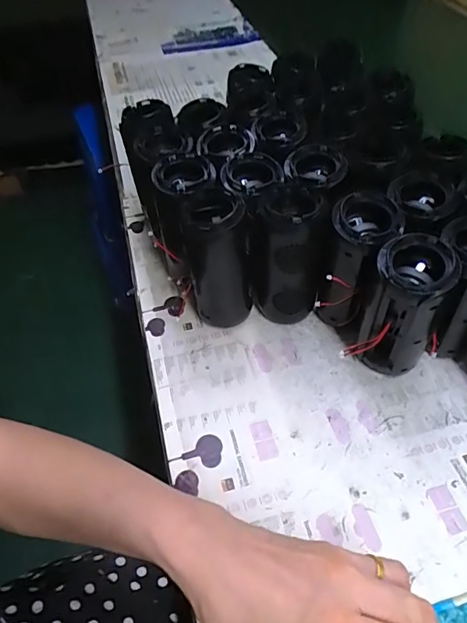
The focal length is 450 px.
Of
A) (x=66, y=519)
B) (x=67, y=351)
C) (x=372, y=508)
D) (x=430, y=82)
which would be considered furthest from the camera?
(x=430, y=82)

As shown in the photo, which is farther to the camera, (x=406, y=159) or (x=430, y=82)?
(x=430, y=82)

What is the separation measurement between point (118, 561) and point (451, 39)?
146.1 cm

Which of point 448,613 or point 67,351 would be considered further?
point 67,351

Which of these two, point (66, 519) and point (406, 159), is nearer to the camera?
point (66, 519)

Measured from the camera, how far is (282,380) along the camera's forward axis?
1.473 feet

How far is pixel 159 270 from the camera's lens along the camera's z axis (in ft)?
1.828

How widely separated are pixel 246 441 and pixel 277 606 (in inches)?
6.72

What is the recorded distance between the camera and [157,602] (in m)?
0.431

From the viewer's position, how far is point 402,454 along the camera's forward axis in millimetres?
398

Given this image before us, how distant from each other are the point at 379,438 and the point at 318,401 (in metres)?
0.063

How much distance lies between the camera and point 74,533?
1.041 feet

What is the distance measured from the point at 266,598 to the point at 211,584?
0.106 feet

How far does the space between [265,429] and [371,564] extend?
0.155 metres

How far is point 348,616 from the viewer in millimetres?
234

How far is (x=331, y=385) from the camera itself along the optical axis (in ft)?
1.457

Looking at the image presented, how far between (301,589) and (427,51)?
4.844 feet

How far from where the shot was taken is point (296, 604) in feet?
0.787

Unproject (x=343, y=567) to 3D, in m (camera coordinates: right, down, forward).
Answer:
(0.063, 0.148, 0.260)

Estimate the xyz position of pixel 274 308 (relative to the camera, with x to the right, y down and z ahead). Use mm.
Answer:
(43, -3, 478)

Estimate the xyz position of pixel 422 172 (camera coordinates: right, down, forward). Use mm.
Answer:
(182, -134, 432)

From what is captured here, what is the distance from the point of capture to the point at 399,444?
404 mm

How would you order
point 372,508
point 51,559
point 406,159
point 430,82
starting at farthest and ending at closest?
point 430,82 > point 51,559 > point 406,159 > point 372,508
